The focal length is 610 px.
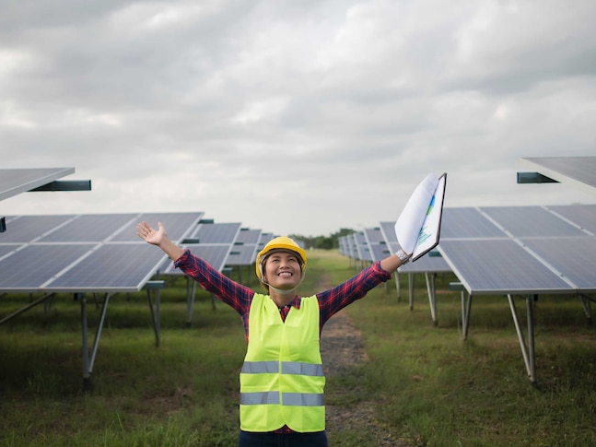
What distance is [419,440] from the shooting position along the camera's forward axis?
6.56 m

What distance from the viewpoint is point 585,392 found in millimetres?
8048

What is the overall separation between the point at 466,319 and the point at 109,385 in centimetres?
648

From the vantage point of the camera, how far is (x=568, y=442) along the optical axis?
253 inches

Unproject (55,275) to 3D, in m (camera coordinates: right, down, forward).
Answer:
(-3.67, 0.78, 9.10)

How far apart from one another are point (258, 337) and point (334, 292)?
1.93ft

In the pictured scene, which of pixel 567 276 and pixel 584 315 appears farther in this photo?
pixel 584 315

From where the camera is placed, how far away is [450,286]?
31.1 feet

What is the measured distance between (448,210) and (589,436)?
7.87m

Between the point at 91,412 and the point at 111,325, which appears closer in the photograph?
the point at 91,412

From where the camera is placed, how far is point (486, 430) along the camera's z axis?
685 centimetres

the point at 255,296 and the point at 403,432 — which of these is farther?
the point at 403,432

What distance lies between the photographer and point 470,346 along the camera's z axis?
11.2m

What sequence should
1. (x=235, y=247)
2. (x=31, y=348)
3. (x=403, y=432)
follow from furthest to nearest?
(x=235, y=247) > (x=31, y=348) > (x=403, y=432)

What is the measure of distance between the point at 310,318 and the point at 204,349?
7.91 m

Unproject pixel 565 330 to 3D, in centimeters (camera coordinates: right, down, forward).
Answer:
(566, 227, 1323)

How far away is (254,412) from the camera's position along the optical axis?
3.47 metres

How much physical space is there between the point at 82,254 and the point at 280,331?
769cm

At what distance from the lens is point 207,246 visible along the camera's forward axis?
787 inches

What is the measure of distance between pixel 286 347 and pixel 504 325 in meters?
11.4

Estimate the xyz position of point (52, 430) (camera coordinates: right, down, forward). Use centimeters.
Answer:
(-283, 239, 692)

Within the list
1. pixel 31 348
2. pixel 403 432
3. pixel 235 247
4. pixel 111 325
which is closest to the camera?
pixel 403 432

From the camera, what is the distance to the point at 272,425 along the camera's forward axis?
341cm
